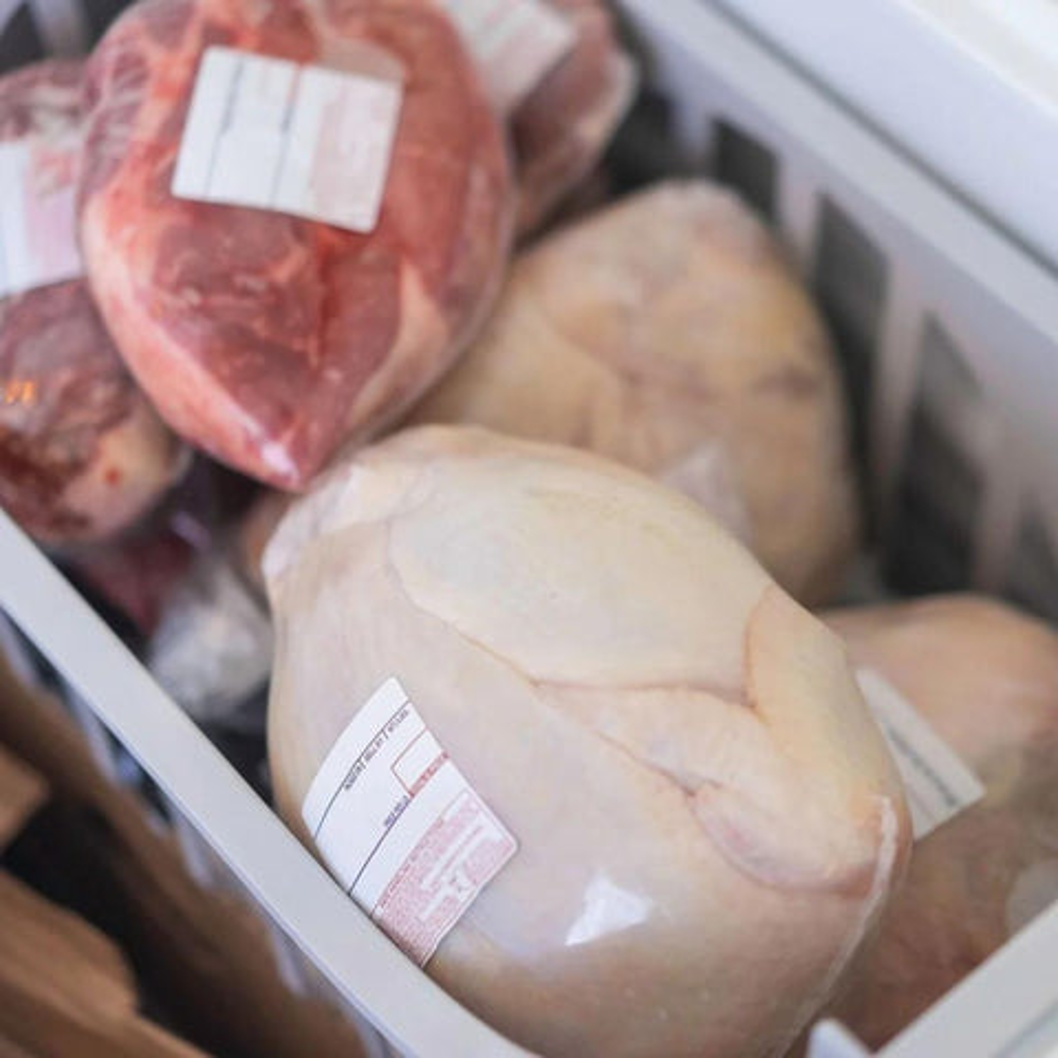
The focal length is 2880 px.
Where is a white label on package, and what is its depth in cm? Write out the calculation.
Position in the image: (404, 825)
Edge pixels: (362, 708), (444, 937)
Apparent span = √((444 - 362)² + (937 - 708)²) = 243 px
Actual span ≈ 7.4 cm
Distance from the camera = focal length × actual span / apparent span = 2880 × 7.4 / 243 = 87.7 cm
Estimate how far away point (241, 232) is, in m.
0.977
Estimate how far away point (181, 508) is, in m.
1.080
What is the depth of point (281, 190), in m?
0.989
